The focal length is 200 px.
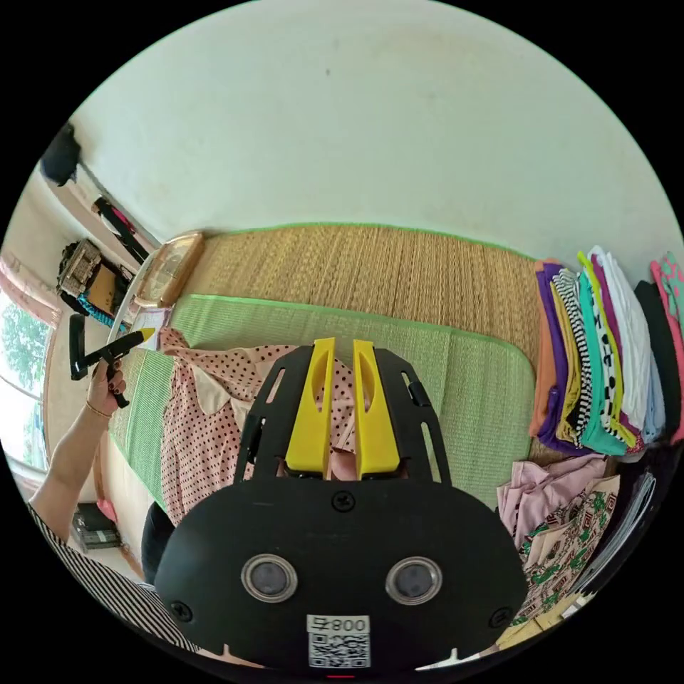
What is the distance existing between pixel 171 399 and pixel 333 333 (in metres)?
0.496

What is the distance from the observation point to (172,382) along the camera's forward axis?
0.430m

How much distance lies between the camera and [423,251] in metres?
0.415

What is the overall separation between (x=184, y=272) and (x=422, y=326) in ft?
2.595

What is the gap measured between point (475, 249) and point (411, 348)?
1.030ft

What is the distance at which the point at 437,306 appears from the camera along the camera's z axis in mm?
369

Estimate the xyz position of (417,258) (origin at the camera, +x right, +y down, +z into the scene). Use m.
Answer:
(0.164, -0.206, 0.412)

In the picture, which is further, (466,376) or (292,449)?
(466,376)

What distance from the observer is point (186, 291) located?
56.3 centimetres

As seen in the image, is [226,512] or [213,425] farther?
[213,425]

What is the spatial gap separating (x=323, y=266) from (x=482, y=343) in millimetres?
387

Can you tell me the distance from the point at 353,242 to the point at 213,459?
619 millimetres

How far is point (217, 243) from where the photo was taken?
0.603 meters

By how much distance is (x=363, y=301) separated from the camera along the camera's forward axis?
1.334 ft

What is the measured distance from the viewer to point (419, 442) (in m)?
0.065

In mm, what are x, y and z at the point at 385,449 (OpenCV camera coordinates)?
(14, 35, 64)

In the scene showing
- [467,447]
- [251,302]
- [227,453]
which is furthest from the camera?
[251,302]

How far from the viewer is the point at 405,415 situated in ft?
0.244

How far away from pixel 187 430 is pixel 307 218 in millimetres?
661

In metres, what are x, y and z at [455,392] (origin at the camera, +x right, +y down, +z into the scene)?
(0.194, 0.076, 0.315)

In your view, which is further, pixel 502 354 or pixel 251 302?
pixel 251 302

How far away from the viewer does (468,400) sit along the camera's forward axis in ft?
1.005

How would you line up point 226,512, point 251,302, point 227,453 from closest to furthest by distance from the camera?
point 226,512 → point 227,453 → point 251,302
